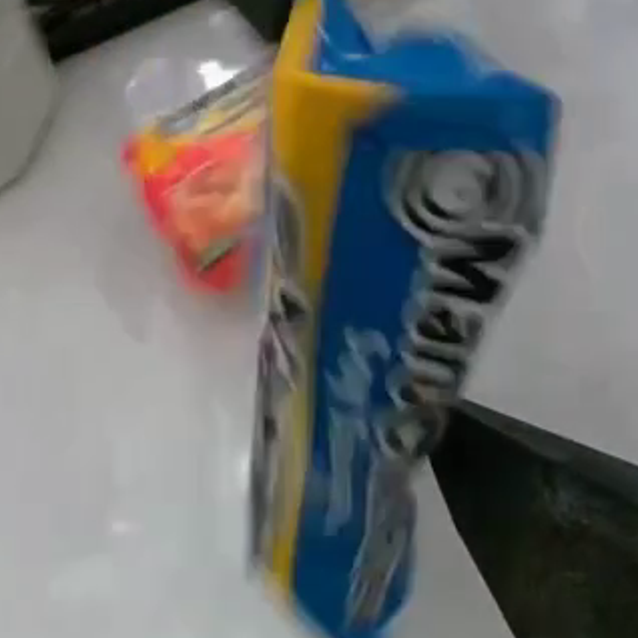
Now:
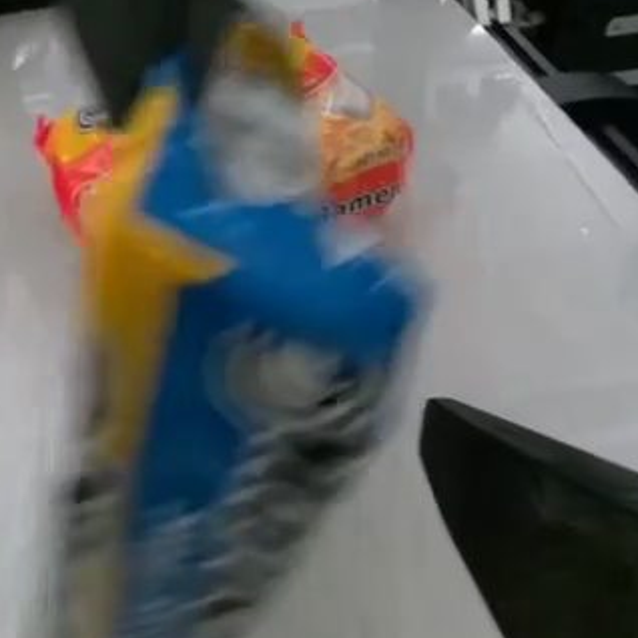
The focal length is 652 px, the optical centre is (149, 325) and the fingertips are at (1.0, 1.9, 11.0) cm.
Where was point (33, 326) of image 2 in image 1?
[144, 331]
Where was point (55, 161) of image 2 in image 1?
[143, 174]
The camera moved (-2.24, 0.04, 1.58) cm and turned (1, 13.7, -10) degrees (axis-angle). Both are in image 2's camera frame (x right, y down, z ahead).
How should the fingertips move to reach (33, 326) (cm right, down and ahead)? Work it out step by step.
Same point in image 1: (144, 331)
Lens distortion: small
With the camera's turn undone = (144, 331) rotated by (-1, -13.7, 10) degrees = (-16, 328)
Disparity in x = -16 - 33 = -49 px
Pixels from centre = -16 - 149 = -165 px
Depth = (focal length * move right - pixels from centre * move ahead) / disparity = (652 * (-2.24) - (-165) * 1.58) / (-49) = (-1460.48 - (-260.7)) / (-49) = -1199.78 / (-49) = 24.5 cm
Right of the camera = (x - centre x) * depth / focal length = (33 - 149) * 24.5 / 652 = -4.4 cm
Down from the camera = (y - centre y) * depth / focal length = (326 - 325) * 24.5 / 652 = 0.0 cm
From the fingertips = (right, down, depth) - fingertips = (-4.4, 0.0, 24.5) - (1.0, 1.9, 11.0) = (-5.4, -1.9, 13.5) cm
Would closing now pinch that exact spot? no
